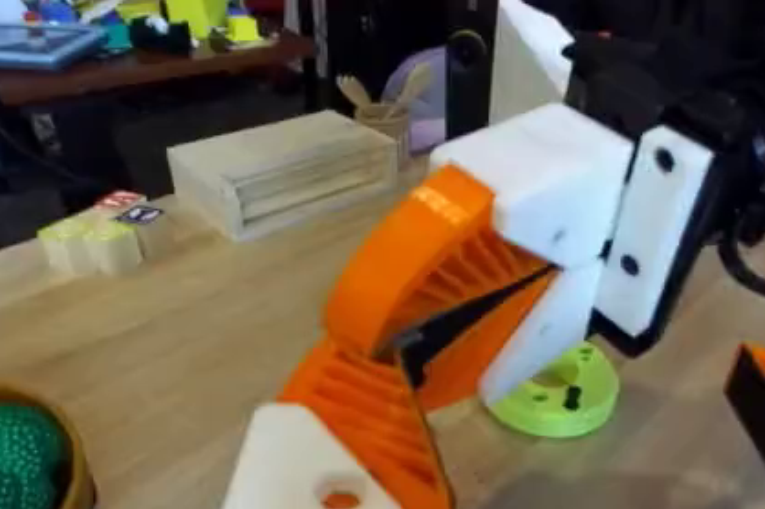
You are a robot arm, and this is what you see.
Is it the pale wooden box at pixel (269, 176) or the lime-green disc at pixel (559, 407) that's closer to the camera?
the lime-green disc

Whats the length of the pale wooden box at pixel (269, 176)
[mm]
212 mm

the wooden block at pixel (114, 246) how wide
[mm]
37 mm

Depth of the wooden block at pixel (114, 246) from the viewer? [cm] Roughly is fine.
54 cm

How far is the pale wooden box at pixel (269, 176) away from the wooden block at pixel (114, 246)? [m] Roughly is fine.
0.15 m

